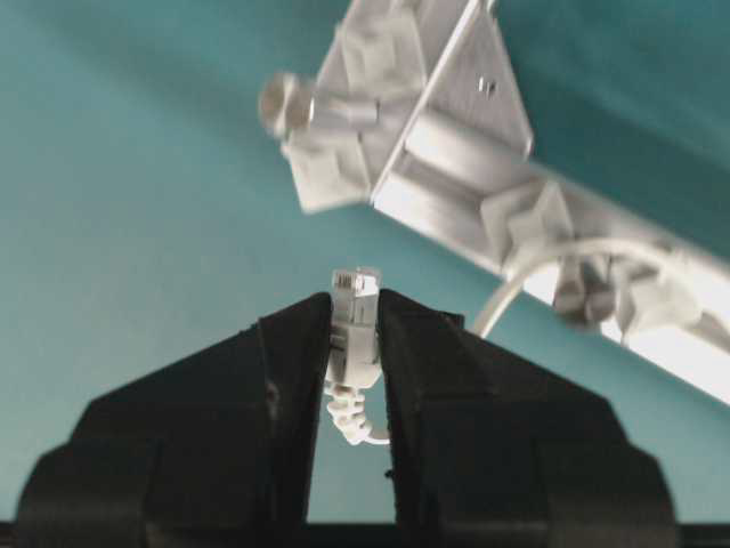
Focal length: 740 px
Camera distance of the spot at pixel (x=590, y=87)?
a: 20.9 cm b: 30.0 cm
a
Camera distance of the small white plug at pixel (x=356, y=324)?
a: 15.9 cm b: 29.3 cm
a
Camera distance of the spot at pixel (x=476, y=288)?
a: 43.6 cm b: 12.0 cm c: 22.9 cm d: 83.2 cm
c
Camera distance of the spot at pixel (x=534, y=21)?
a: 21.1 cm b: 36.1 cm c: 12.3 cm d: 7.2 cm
a
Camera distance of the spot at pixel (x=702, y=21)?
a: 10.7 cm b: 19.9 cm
b
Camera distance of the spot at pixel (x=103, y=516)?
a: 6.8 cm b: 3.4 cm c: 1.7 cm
a
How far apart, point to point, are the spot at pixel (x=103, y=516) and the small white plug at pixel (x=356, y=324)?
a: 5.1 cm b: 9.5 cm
b
